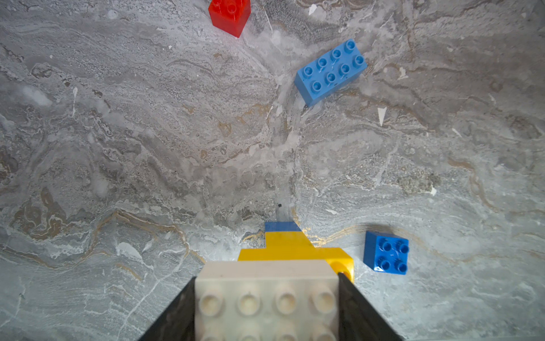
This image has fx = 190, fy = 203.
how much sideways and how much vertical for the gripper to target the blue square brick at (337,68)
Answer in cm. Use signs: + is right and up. 6.9, 9.1
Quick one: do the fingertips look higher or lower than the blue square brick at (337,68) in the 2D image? lower
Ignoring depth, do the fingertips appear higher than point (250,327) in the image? yes
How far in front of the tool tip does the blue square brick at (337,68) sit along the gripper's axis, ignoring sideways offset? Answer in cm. 14.7
